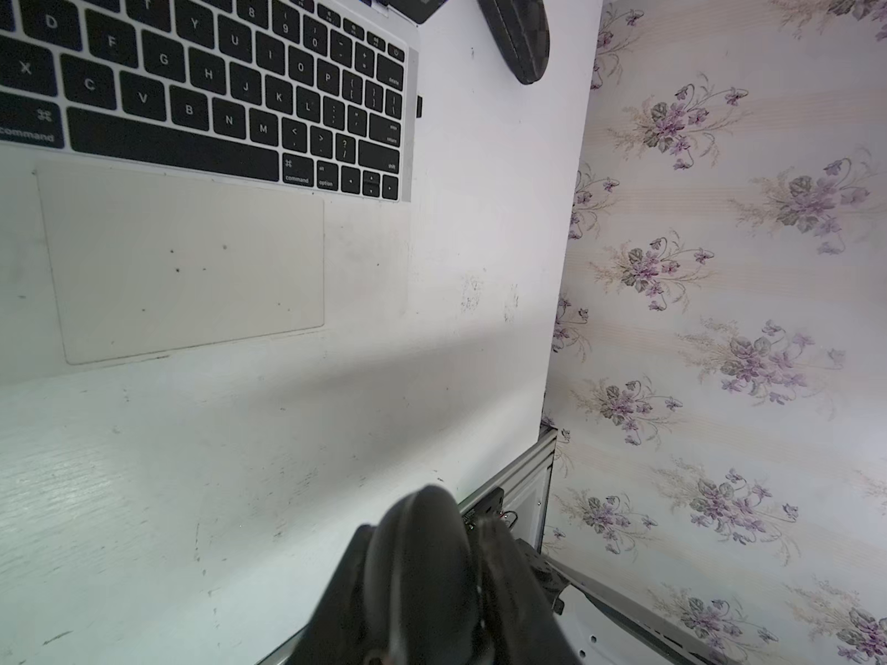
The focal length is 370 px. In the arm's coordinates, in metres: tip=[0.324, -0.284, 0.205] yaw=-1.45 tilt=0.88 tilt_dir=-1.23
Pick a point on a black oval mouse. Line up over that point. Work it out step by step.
Black oval mouse: pixel (422, 552)
Going straight down, the gripper lands at: (437, 538)
Error right in the picture ≈ -0.013 m
Error up in the picture ≈ 0.010 m (as if seen from straight overhead; perspective puts the point's pixel below the landing spot)
Picture right, in the arm's axes = (cos(yaw), sin(yaw)) = (cos(-1.45), sin(-1.45)) = (0.121, -0.993)
Picture up, in the arm's axes = (-sin(yaw), cos(yaw)) = (0.993, 0.121)
Move = error right × picture right + error up × picture up = -0.013 × (0.121, -0.993) + 0.010 × (0.993, 0.121) = (0.008, 0.014) m
Target = tip + move = (0.324, -0.284) + (0.008, 0.014) = (0.332, -0.270) m
Distance to move = √(0.008² + 0.014²) = 0.016 m
Lined up before moving (within 0.02 m)? 0.016 < 0.02, so yes
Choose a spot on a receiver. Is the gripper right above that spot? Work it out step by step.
Receiver: pixel (419, 106)
Going straight down, the gripper lands at: (437, 538)
Error right in the picture ≈ 0.196 m (as if seen from straight overhead; perspective puts the point's pixel left of the landing spot)
Error up in the picture ≈ 0.149 m
Picture right, in the arm's axes = (cos(yaw), sin(yaw)) = (cos(-1.45), sin(-1.45)) = (0.121, -0.993)
Picture up, in the arm's axes = (-sin(yaw), cos(yaw)) = (0.993, 0.121)
Move = error right × picture right + error up × picture up = 0.196 × (0.121, -0.993) + 0.149 × (0.993, 0.121) = (0.172, -0.177) m
Target = tip + move = (0.324, -0.284) + (0.172, -0.177) = (0.496, -0.461) m
Distance to move = √(0.172² + (-0.177)²) = 0.247 m
Lined up (within 0.02 m)? 0.247 ≥ 0.02, so no
